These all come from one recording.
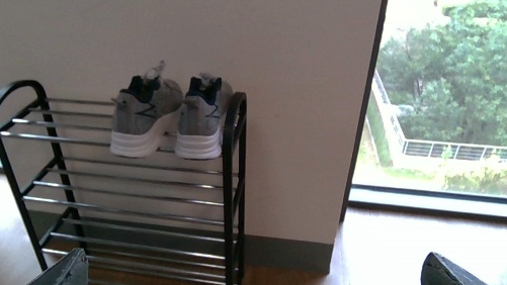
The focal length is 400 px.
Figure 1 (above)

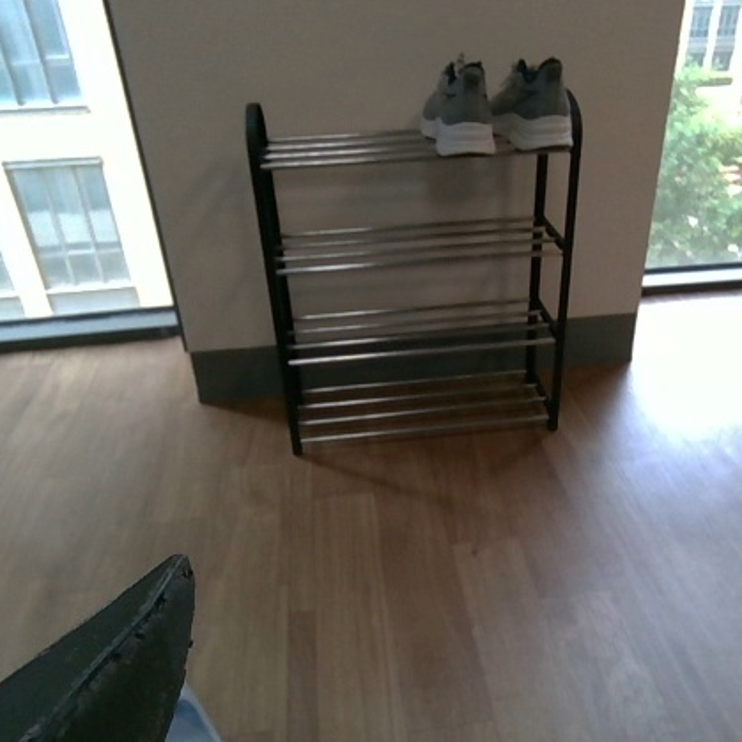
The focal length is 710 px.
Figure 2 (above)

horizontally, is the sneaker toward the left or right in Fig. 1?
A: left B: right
A
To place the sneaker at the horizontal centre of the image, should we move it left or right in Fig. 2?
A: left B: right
A
